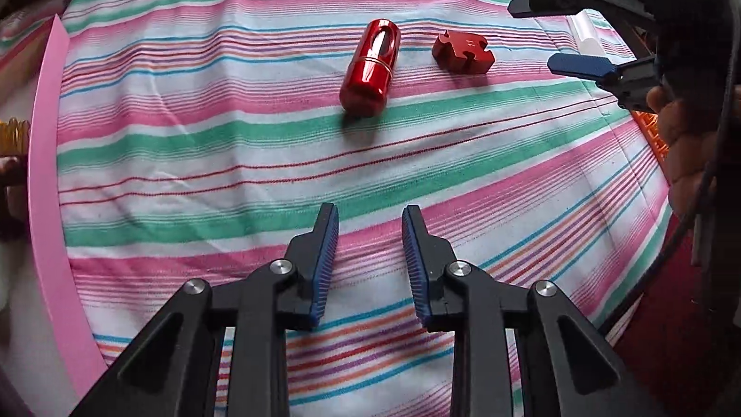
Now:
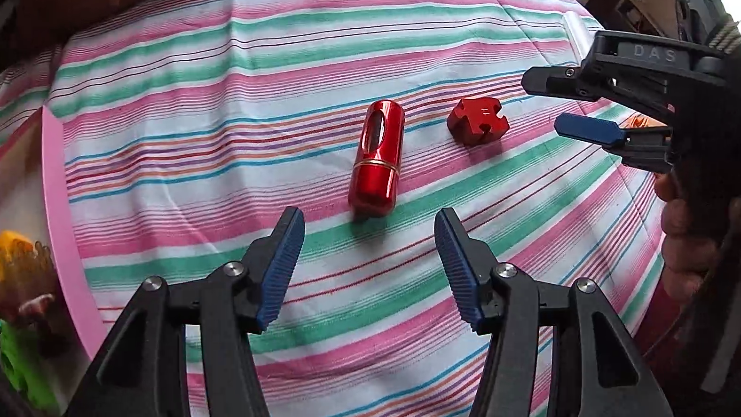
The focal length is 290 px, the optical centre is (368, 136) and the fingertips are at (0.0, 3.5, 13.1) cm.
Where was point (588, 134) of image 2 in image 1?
[578, 69]
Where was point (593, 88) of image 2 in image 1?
out of view
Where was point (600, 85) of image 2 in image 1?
out of view
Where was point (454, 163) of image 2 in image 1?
[438, 83]
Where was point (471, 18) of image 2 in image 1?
out of view
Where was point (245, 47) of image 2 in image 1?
out of view
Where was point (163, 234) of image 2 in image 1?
[139, 114]
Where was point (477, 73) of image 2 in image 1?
[466, 19]
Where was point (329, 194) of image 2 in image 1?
[306, 91]
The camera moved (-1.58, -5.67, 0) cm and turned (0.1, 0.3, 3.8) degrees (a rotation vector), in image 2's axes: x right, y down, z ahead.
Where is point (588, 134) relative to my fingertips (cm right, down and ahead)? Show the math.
In image 1: (578, 69)
Lens distortion: too large to triangulate
Depth: about 16.6 cm
Right of the camera: about 16.1 cm
Down from the camera: about -0.1 cm
From the fingertips = (right, down, depth) - fingertips = (16.1, -0.1, 16.6) - (0.0, 3.5, 13.1) = (16.1, -3.6, 3.5) cm
Between the fingers? no
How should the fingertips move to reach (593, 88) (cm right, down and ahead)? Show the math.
In image 1: out of view, so can't triangulate
Depth: about 11.9 cm
Right of the camera: about 12.1 cm
Down from the camera: about -2.6 cm
From the fingertips = (right, down, depth) - fingertips = (12.1, -2.6, 11.9) - (0.0, 3.5, 13.1) = (12.1, -6.1, -1.2) cm
Between the fingers? no
